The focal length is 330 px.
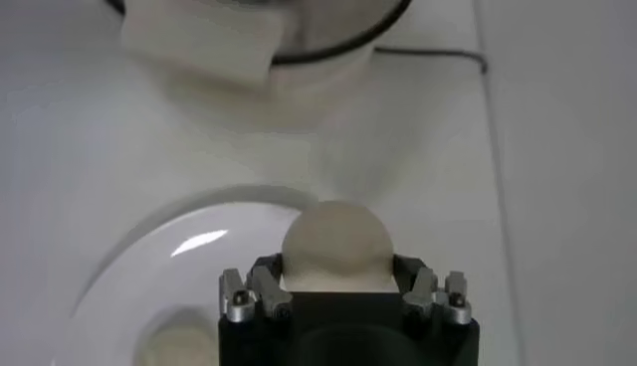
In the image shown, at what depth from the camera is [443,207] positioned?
16.97 inches

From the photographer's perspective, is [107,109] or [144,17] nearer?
[144,17]

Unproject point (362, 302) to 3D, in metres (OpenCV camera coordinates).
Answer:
(0.019, 0.056, 0.155)

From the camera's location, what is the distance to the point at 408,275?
0.197 m

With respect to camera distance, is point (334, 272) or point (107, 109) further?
point (107, 109)

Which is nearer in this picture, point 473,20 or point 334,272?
point 334,272

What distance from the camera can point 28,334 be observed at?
31.0 centimetres

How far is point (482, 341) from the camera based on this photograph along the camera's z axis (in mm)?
396

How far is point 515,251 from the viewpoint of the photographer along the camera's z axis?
0.435 meters

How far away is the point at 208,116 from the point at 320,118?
5.55 inches

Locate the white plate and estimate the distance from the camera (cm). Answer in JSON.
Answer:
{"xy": [130, 289], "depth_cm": 32.6}

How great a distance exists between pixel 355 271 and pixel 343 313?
6.4 cm

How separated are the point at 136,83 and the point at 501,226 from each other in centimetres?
50.4

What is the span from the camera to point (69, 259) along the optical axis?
1.091 feet

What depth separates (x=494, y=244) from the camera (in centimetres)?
43.2

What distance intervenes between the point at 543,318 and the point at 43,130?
2.110 feet

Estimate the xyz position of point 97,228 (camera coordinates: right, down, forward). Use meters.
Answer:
(-0.240, 0.047, 0.345)

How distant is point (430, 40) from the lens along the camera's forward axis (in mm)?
499
